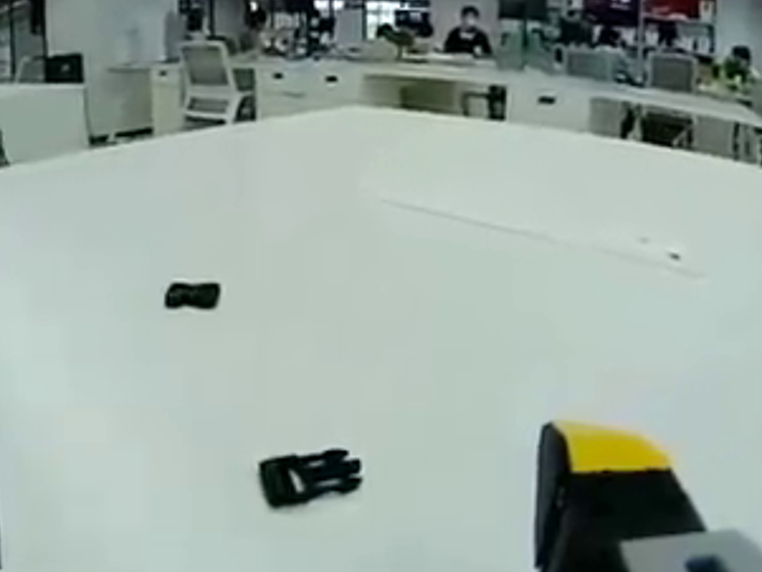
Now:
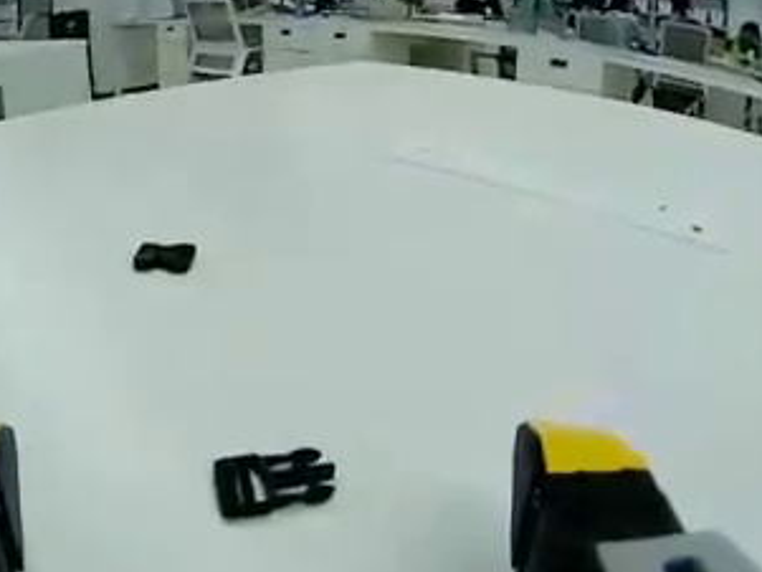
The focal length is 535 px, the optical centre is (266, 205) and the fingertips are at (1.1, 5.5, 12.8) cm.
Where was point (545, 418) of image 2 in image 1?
[569, 420]
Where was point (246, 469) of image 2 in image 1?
[286, 467]
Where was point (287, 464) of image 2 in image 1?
[320, 461]
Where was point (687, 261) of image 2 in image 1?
[680, 286]
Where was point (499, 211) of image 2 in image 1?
[496, 249]
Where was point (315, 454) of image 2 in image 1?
[343, 453]
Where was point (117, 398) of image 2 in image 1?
[162, 416]
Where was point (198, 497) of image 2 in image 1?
[245, 492]
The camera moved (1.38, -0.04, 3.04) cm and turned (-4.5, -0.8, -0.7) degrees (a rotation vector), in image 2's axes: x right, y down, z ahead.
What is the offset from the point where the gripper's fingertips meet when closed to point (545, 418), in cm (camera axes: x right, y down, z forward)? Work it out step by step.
Same point in image 1: (569, 420)
Lens distortion: too large to triangulate
Estimated depth ≈ 15.1 cm
Right of the camera ≈ 9.3 cm
Down from the camera ≈ 7.1 cm
From the fingertips = (right, down, depth) - fingertips = (9.3, 7.1, 15.1) - (1.1, 5.5, 12.8) = (8.2, 1.6, 2.3) cm
Would the fingertips close on that exact spot? no
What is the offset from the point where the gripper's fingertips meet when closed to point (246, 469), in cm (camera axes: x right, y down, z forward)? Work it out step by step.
Same point in image 1: (286, 467)
Lens distortion: large, but it mostly cancels out here
With the camera's turn undone = (286, 467) rotated by (4.5, 0.8, 0.7) degrees = (290, 417)
Shift in y = 417 - 469 = -52 px
Pixels from centre = 417 - 205 = 212 px
Depth = (focal length * move down - pixels from centre * move ahead) / shift = (535 * (-0.04) - 212 * 3.04) / (-52) = (-21.4 - 644.48) / (-52) = -665.88 / (-52) = 12.8 cm
Right of the camera ≈ -0.5 cm
Down from the camera ≈ 6.9 cm
From the fingertips = (right, down, depth) - fingertips = (-0.5, 6.9, 12.8) - (1.1, 5.5, 12.8) = (-1.6, 1.4, 0.0) cm
Would the fingertips close on that exact spot? maybe
